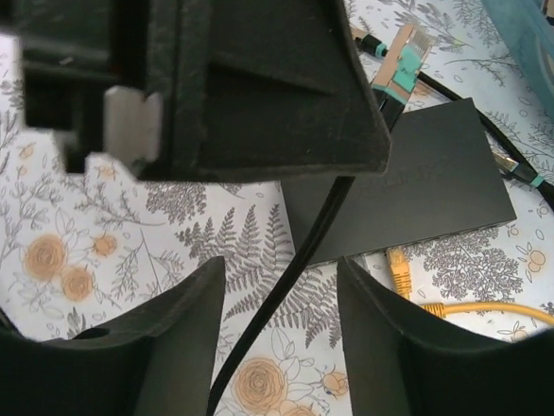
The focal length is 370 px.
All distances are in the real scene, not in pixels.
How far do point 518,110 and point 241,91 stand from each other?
0.995 feet

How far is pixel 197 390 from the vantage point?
0.099 m

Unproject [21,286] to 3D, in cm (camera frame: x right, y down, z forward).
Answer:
(-22.1, 6.8, 32.0)

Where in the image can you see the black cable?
(293, 272)

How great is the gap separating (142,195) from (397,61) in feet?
0.854

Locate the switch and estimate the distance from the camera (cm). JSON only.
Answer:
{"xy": [406, 186], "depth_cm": 27.2}

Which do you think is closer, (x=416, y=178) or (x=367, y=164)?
(x=367, y=164)

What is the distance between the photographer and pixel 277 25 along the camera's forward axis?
0.281 ft

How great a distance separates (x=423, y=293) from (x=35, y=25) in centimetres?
28.1

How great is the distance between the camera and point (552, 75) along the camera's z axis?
0.265 metres

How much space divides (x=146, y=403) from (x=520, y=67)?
36.6 cm

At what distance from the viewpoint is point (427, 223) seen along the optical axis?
0.863 feet

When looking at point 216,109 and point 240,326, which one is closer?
point 216,109

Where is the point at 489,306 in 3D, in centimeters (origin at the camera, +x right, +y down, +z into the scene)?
(15.2, 7.1, 26.0)

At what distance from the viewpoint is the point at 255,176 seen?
0.085m

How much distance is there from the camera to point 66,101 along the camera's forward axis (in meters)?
0.053

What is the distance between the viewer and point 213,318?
4.71 inches

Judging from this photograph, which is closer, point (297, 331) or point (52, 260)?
point (297, 331)

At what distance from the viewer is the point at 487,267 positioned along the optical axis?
27.3 cm
